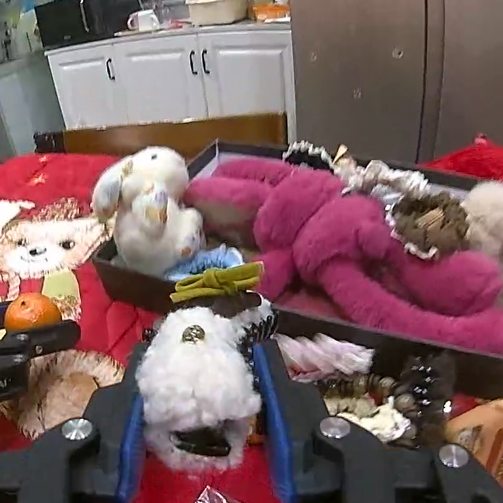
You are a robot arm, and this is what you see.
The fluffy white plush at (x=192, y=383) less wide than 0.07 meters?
yes
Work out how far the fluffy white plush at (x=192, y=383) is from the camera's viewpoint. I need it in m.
0.096
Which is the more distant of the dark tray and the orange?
orange
